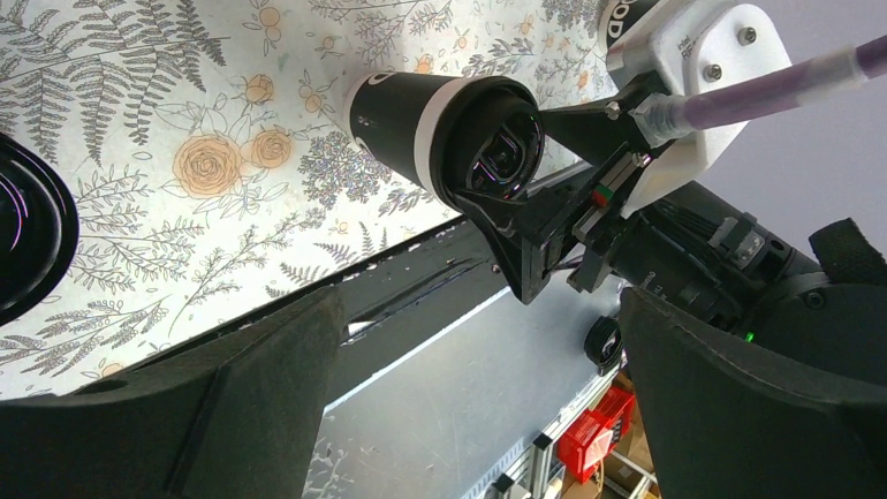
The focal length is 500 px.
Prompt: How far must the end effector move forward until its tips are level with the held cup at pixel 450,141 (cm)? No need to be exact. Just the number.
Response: 14

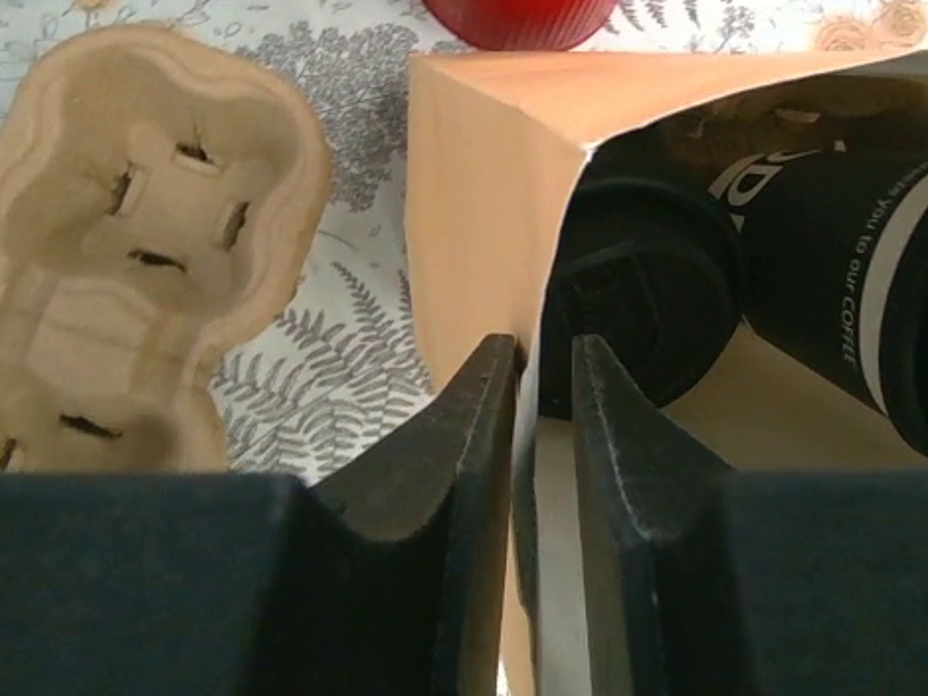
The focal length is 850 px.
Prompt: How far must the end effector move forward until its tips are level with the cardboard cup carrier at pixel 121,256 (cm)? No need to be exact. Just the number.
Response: 12

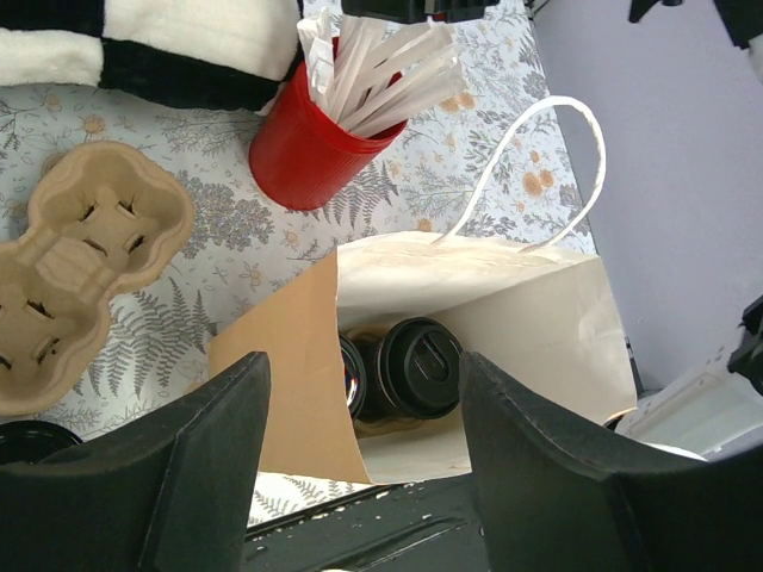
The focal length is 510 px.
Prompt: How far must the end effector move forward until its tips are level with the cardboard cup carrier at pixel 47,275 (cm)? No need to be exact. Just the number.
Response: 16

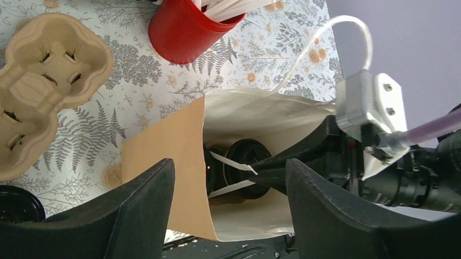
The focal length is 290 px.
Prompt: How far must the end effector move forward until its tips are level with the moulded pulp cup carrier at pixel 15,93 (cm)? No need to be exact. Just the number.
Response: 15

